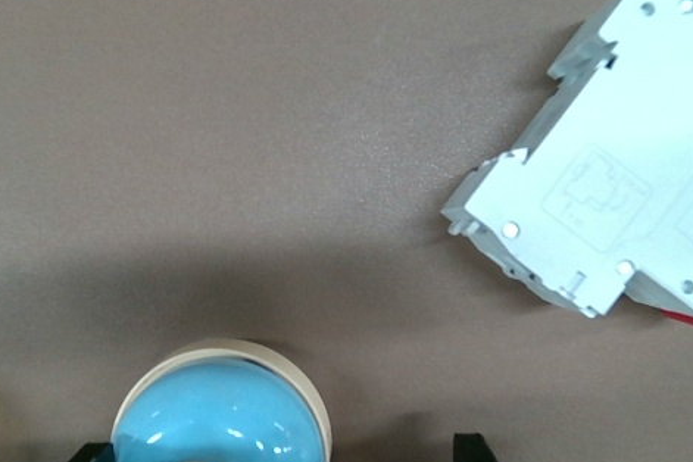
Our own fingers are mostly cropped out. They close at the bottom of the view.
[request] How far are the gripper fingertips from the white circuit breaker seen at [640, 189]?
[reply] 0.12 meters
